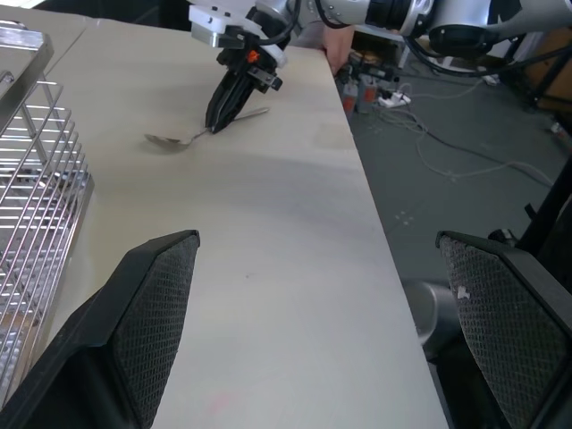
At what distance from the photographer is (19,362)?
0.213 m

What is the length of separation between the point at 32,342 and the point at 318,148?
13.00 inches

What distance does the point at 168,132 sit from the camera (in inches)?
15.70

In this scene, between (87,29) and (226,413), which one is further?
(87,29)

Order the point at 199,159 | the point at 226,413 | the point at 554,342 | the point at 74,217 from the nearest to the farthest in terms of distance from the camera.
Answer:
1. the point at 554,342
2. the point at 226,413
3. the point at 74,217
4. the point at 199,159

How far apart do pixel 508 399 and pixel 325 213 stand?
0.927 feet

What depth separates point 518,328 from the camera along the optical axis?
0.224 ft

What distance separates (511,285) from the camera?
7.1cm

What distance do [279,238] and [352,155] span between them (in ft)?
0.556

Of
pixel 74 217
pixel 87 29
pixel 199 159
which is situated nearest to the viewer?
pixel 74 217

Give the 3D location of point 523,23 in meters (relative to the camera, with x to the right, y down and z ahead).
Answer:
(0.223, -0.182, 0.329)

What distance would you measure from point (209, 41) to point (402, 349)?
1.047 ft

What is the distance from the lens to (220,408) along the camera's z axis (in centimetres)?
21.5

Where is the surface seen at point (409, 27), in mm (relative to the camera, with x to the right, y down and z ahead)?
(133, -204, 376)

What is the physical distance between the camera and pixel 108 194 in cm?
32.1

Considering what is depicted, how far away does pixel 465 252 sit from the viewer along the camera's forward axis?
8.7cm

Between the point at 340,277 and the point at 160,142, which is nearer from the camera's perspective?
the point at 340,277

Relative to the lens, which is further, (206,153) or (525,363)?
(206,153)

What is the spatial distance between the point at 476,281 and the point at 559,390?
0.026m

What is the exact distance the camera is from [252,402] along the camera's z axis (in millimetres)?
220

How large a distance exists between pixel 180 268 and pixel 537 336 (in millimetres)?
77

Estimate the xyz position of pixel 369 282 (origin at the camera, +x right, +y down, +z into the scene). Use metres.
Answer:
(0.070, 0.057, 0.300)

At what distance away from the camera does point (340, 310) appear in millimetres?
277
